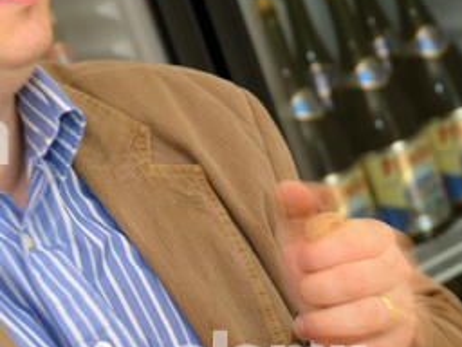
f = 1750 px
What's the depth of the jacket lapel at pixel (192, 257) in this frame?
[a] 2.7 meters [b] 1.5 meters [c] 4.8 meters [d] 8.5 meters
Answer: b
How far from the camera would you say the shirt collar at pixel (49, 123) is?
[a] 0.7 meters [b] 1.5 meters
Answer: b
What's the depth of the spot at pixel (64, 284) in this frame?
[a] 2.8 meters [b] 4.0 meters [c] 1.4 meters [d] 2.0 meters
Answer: c
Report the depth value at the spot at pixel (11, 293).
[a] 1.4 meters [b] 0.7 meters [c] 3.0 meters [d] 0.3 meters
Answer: a
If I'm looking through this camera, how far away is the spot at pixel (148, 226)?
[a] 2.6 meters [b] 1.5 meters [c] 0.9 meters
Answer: b
